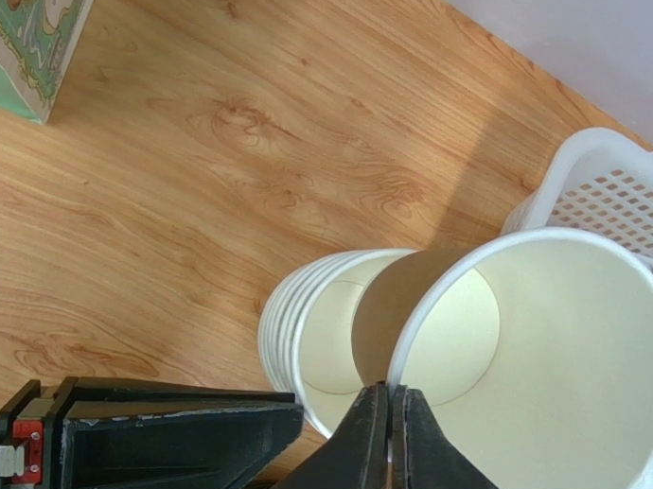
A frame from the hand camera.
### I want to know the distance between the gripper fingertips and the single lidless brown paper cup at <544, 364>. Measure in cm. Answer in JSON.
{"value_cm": 7.8}

